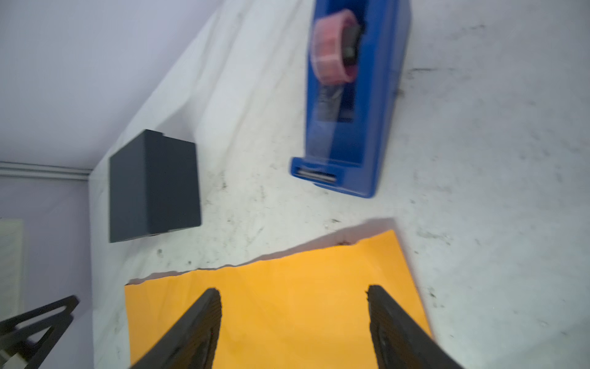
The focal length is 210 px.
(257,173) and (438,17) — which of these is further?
(257,173)

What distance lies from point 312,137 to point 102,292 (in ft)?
2.286

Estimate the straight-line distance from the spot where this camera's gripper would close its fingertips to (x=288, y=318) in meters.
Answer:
0.158

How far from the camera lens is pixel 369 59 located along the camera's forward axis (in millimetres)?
130

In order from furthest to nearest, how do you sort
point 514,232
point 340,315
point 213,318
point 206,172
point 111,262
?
point 111,262, point 206,172, point 340,315, point 514,232, point 213,318

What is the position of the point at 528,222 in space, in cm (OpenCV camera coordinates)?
(15.1, 2.6, 13.2)

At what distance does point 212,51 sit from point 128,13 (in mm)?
140

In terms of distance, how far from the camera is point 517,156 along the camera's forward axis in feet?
0.449

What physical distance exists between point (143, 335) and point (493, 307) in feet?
1.728

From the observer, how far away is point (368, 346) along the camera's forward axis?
179 mm

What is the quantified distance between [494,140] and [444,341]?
14.0cm

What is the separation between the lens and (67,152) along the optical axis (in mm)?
573

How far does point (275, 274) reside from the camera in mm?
236

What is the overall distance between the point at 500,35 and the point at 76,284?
3.129ft

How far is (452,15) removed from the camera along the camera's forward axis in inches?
6.34

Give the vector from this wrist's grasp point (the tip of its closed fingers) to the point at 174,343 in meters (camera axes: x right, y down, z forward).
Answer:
(-0.035, -0.003, -0.030)

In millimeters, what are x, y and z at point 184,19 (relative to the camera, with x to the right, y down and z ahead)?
(-183, -253, 352)

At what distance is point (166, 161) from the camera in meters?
0.291

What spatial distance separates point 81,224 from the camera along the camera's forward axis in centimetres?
63.7

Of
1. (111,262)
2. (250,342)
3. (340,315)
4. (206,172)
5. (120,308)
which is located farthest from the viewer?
(111,262)

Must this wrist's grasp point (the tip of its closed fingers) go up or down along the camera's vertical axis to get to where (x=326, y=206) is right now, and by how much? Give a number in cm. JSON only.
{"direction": "up", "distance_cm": 2.4}

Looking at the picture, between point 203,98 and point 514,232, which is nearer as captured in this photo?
point 514,232

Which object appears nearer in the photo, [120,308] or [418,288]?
[418,288]

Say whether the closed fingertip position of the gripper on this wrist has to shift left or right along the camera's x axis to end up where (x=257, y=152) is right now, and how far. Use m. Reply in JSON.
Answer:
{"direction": "left", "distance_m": 0.042}

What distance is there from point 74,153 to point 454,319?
0.863m

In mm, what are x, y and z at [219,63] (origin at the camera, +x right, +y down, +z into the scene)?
(-111, -165, 319)

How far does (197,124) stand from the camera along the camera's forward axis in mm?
343
